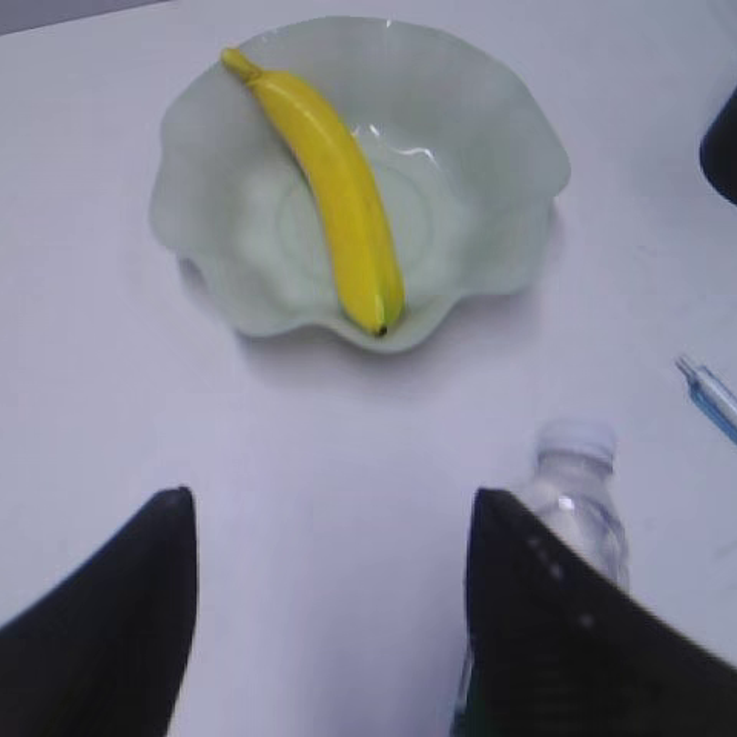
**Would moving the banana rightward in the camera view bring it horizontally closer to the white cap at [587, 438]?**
yes

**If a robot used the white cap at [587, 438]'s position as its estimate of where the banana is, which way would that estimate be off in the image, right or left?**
right

